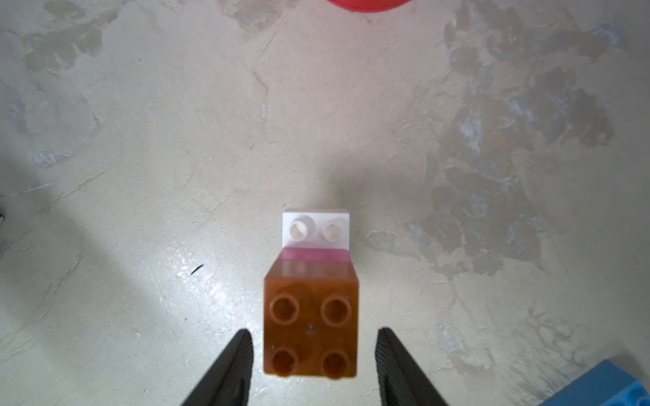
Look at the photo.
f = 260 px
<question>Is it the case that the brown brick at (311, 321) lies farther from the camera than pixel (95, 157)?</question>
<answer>Nope</answer>
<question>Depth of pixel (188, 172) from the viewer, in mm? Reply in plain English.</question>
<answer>Measured from the camera, pixel (188, 172) is 182 millimeters away.</answer>
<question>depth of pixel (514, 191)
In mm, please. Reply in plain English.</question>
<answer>In camera coordinates, pixel (514, 191) has a depth of 184 millimeters.</answer>
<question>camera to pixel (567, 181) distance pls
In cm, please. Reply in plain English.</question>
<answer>The distance from the camera to pixel (567, 181) is 18 centimeters.</answer>
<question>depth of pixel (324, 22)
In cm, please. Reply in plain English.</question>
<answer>The z-distance from the camera to pixel (324, 22) is 18 centimeters.</answer>
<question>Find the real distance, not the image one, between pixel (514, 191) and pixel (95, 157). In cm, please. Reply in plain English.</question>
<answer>Taking depth into account, pixel (514, 191) and pixel (95, 157) are 29 centimeters apart.</answer>
